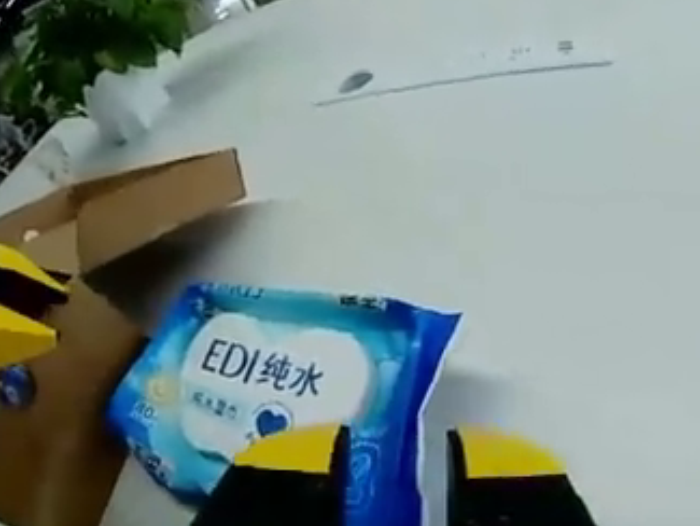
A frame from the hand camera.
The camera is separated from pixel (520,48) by 14 in.
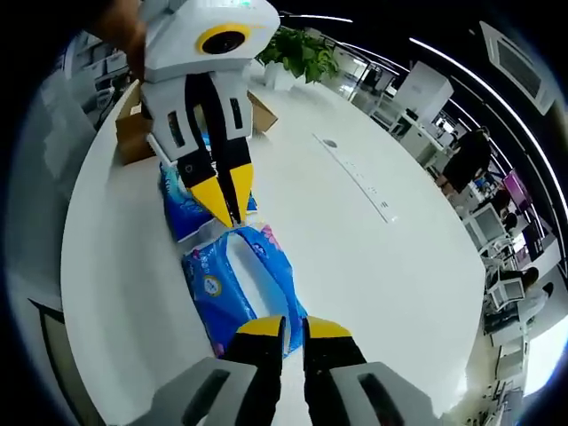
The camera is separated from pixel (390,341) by 8 in.
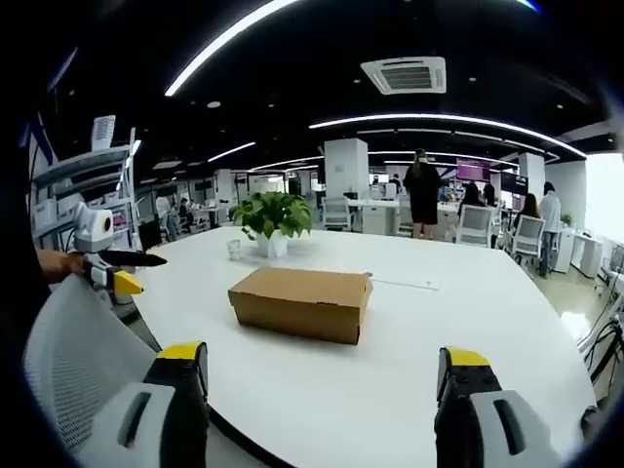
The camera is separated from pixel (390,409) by 9 in.
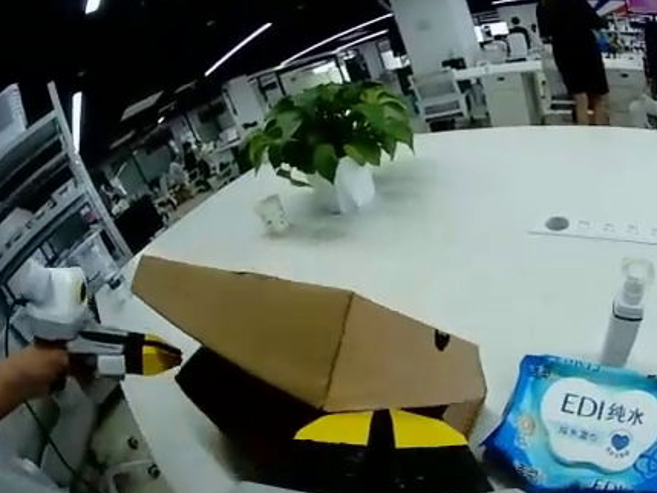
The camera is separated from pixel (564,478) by 5 in.
